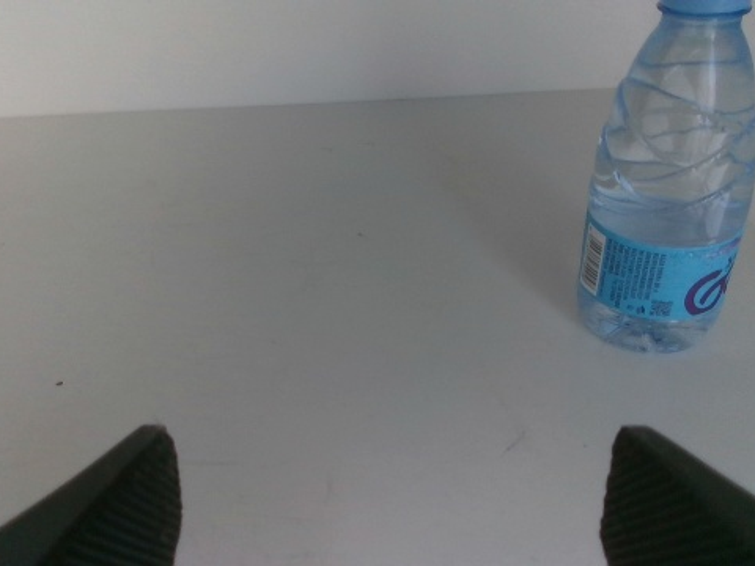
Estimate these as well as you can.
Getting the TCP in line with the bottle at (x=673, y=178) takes twelve centimetres to the right and one centimetre up.
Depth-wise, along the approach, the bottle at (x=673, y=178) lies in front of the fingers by eighteen centimetres.
